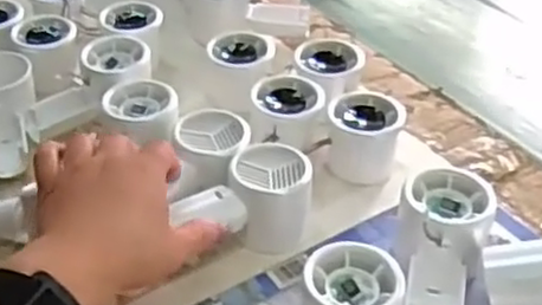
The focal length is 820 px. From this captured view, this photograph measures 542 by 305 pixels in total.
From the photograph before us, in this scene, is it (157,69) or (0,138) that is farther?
(157,69)

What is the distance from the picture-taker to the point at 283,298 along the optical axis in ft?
1.795

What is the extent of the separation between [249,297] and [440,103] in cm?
27.6

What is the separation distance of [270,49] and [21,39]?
0.725 feet

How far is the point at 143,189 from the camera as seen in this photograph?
1.544 ft

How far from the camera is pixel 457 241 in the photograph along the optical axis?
1.771 feet

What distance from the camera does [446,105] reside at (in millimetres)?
723

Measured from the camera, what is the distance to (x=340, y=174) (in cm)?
64.4

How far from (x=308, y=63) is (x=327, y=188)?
113 mm

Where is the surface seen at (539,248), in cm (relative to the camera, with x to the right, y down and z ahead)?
(16.0, 5.7, 51.6)

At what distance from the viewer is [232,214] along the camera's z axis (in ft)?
1.804

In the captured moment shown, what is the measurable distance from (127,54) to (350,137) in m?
0.201

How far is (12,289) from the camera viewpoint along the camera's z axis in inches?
15.39

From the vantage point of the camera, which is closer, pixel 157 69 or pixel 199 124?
pixel 199 124

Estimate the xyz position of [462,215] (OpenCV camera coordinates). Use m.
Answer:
(0.122, 0.040, 0.545)

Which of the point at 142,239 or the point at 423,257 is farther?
the point at 423,257

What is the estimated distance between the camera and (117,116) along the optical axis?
620mm

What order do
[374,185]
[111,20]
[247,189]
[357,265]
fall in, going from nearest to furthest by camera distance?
[357,265] → [247,189] → [374,185] → [111,20]

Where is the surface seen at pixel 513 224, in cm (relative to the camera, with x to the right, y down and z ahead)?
(16.9, 5.0, 60.0)

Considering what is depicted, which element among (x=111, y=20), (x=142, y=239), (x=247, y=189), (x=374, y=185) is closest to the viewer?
(x=142, y=239)

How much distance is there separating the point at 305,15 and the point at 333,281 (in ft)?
1.192

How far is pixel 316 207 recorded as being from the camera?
62.5cm

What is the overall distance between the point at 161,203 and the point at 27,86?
9.75 inches
